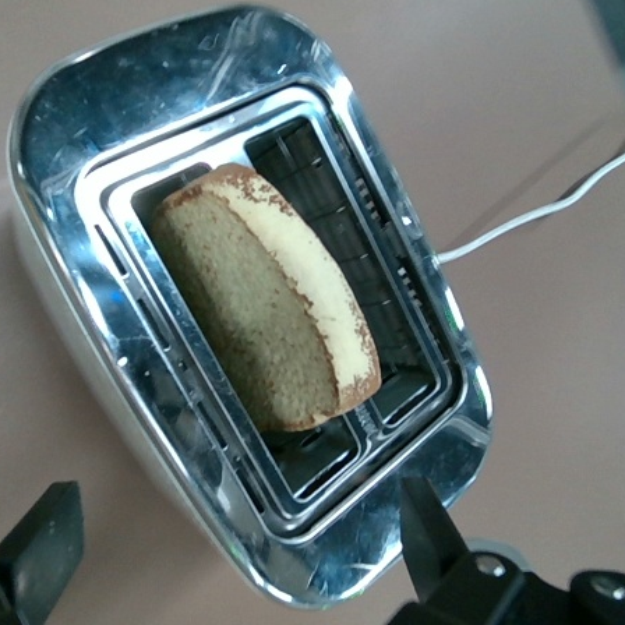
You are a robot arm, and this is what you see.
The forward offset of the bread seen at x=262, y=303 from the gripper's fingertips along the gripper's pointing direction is 1.3 inches.
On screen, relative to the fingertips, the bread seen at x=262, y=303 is higher.
